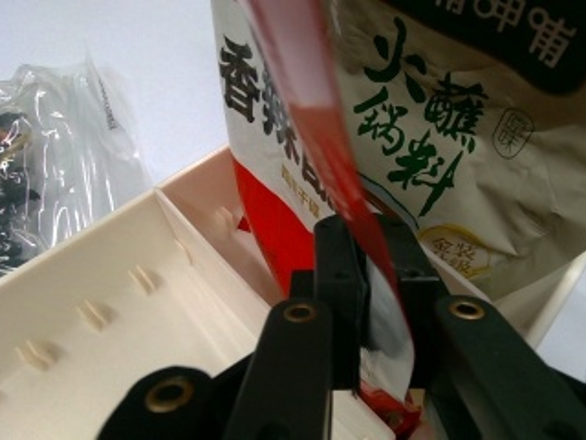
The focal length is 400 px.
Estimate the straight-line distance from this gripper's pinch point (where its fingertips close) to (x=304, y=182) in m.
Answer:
0.022

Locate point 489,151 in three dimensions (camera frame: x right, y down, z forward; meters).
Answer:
(0.053, -0.018, 0.103)

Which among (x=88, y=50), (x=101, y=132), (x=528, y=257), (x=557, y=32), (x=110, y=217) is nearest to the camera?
(x=557, y=32)

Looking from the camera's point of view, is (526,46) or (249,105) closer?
(526,46)

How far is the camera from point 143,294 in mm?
197

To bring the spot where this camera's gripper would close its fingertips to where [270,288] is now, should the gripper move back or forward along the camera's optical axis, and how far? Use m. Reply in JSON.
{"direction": "forward", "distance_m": 0.088}

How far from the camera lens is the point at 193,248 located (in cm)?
17.7

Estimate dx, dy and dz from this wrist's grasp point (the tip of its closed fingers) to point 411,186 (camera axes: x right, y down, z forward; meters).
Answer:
(0.021, -0.018, 0.017)

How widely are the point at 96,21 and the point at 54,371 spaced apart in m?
0.287

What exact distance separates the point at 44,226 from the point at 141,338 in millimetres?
81

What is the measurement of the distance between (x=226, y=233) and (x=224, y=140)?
79 mm

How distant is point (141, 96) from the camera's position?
0.947ft

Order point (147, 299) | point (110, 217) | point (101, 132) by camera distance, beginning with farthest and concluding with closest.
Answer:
1. point (101, 132)
2. point (147, 299)
3. point (110, 217)

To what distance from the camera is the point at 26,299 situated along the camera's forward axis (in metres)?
0.159

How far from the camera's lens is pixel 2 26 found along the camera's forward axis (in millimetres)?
332

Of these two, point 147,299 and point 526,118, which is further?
point 147,299

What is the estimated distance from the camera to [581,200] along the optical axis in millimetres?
90

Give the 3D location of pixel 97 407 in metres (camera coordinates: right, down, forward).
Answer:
(-0.082, 0.079, 0.173)

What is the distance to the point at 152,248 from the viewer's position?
18.9 centimetres

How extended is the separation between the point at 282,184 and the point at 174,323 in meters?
0.101

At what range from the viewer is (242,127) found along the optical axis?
148 millimetres

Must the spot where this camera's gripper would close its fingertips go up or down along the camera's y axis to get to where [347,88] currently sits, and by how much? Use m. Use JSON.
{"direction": "up", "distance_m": 0.048}

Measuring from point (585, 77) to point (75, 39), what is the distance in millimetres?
357

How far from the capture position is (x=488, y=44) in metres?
0.086

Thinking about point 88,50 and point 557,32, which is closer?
point 557,32

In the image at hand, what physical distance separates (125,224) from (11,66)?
22.0 cm

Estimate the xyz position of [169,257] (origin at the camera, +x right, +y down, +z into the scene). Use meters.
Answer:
(-0.060, 0.018, 0.199)
